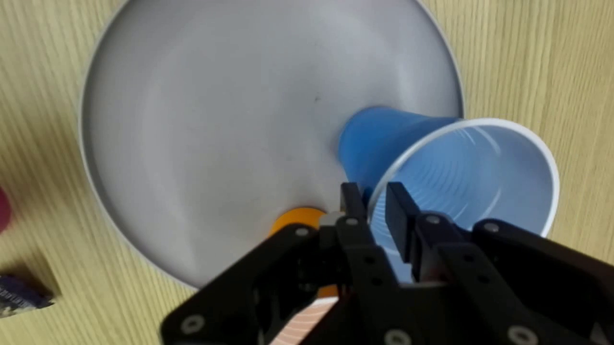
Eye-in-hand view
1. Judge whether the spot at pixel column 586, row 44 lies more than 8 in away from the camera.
Yes
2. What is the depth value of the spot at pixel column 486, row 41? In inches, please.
10.0
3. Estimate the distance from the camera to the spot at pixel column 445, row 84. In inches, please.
10.1
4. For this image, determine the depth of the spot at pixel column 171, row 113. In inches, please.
9.6
